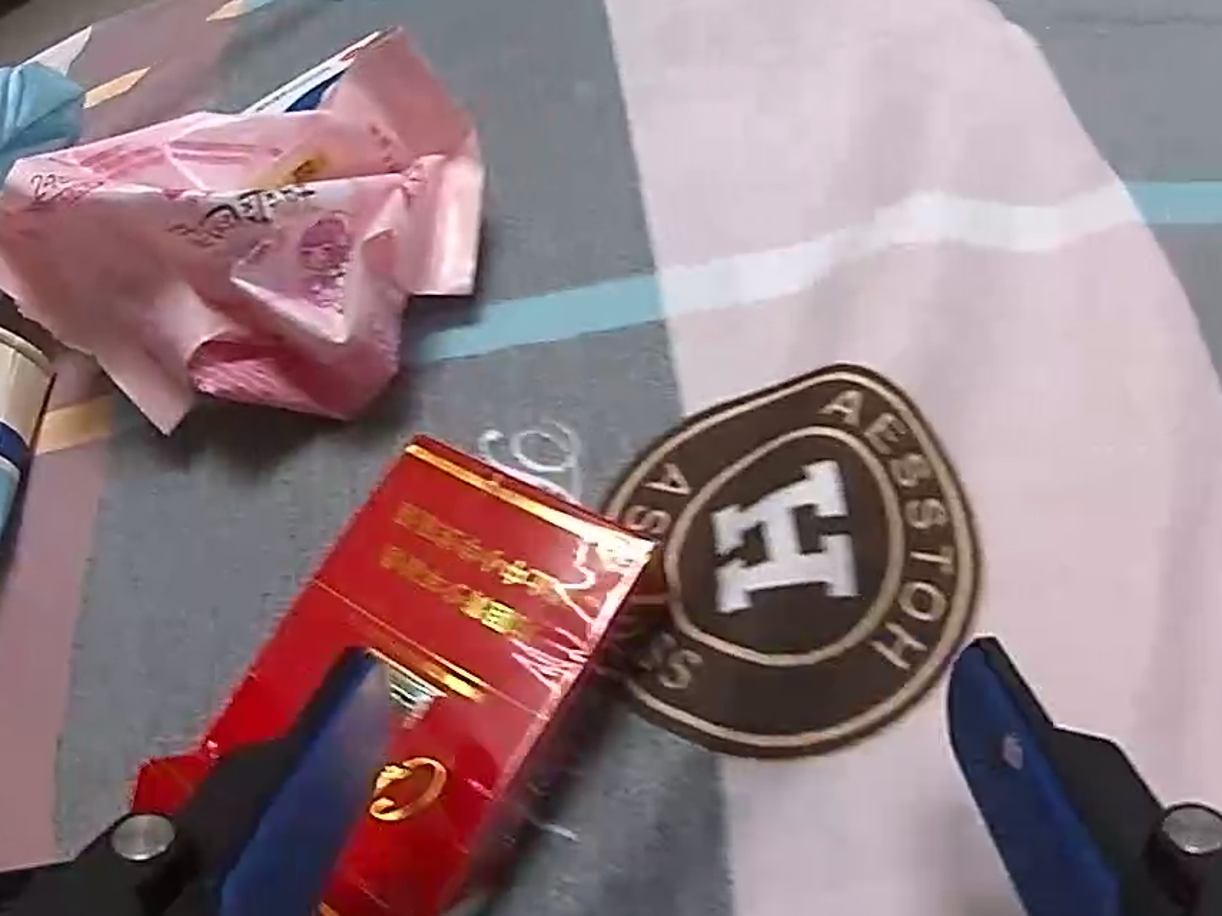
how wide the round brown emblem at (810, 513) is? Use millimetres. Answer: 62mm
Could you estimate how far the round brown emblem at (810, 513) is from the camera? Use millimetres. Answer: 166mm
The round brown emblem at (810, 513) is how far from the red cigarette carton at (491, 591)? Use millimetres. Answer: 61mm
